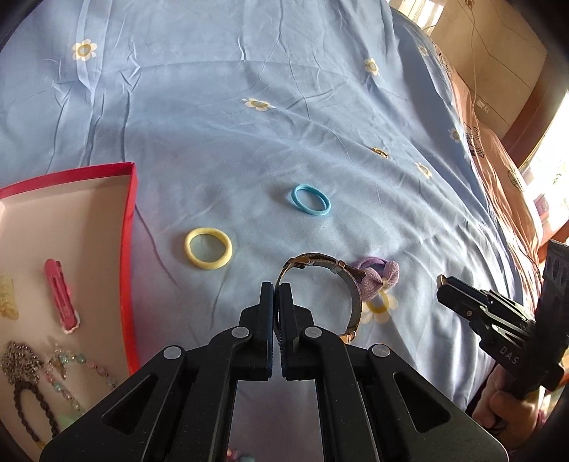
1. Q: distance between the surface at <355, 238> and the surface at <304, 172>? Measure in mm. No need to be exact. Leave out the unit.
89
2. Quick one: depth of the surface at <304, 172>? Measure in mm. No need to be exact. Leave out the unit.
231
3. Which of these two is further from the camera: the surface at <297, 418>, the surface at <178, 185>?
surface at <178, 185>
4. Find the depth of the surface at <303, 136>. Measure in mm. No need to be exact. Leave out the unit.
273
